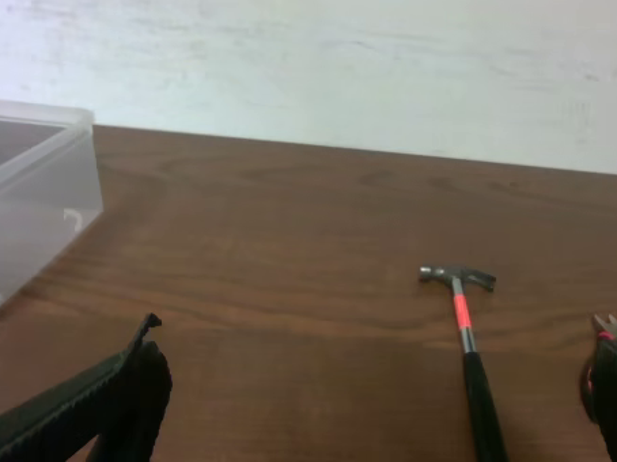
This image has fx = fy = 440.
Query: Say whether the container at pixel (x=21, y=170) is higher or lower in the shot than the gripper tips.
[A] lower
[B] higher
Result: B
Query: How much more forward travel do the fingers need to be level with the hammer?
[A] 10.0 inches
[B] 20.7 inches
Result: A
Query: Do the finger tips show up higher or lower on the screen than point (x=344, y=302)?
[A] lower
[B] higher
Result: A
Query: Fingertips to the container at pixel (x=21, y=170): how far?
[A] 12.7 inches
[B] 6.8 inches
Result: A
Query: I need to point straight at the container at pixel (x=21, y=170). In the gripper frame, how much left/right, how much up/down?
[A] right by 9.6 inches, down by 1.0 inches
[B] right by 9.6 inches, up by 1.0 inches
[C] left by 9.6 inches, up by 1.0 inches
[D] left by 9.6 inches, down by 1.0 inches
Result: D
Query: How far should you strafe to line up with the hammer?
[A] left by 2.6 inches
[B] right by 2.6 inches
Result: B
